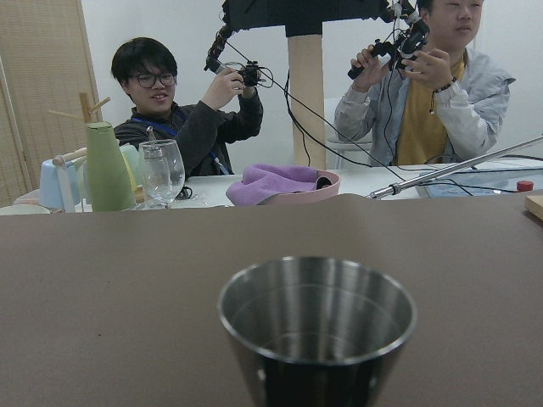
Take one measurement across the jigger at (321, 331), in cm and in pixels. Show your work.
True size ~ 9.0 cm
Endpoints: (226, 331), (411, 331)
Size in pixels = 411 - 226 = 185 px
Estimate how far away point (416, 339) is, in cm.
27.1
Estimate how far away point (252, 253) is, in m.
0.426
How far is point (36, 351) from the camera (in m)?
0.288
